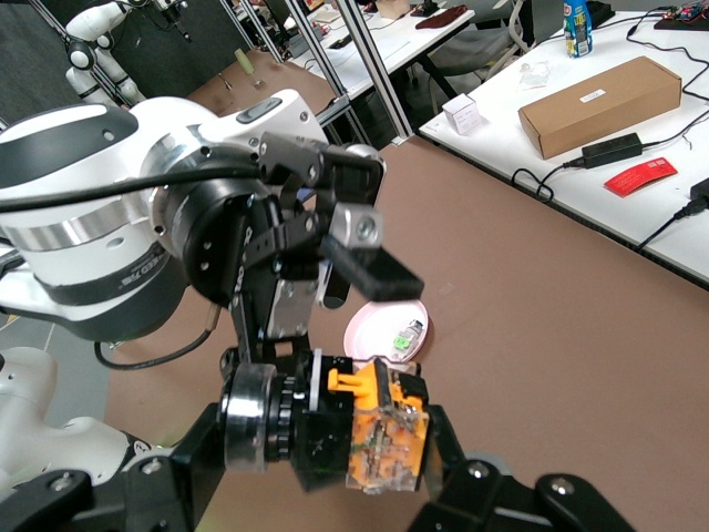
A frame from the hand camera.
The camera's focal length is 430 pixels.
Tell me how far it is between the spot at pixel <360, 235> and the switch at pixel <360, 438>. Roughly is fine. Reply in plain English.
Answer:
Measured point to point, the spot at pixel <360, 235> and the switch at pixel <360, 438> are 86 mm apart.
Tell me how far it is between the spot at pixel <163, 504> and the spot at pixel <136, 456>. Roughly is fine. Reply in plain English.
Answer:
Measured point to point, the spot at pixel <163, 504> and the spot at pixel <136, 456> are 837 mm apart.
Tell me how far it is between the spot at pixel <209, 411> and the spot at pixel <212, 382>. Roughly is fine. Reply in plain English.
Answer:
Measured point to point, the spot at pixel <209, 411> and the spot at pixel <212, 382> are 959 mm apart.
Tell me how far it is between the spot at pixel <218, 172> and the spot at pixel <490, 294>. Roughly is fine. Reply in plain English.
Answer:
Measured point to point, the spot at pixel <218, 172> and the spot at pixel <490, 294> are 679 mm apart.
Does the camera see the switch at pixel <360, 438> from a shorter distance than the spot at pixel <218, 172>?
Answer:
yep
What's nearer the camera in this picture, the spot at pixel <209, 411> or the spot at pixel <212, 382>? Reply in plain English.
Answer:
Of the spot at pixel <209, 411> and the spot at pixel <212, 382>, the camera is closer to the spot at pixel <209, 411>.
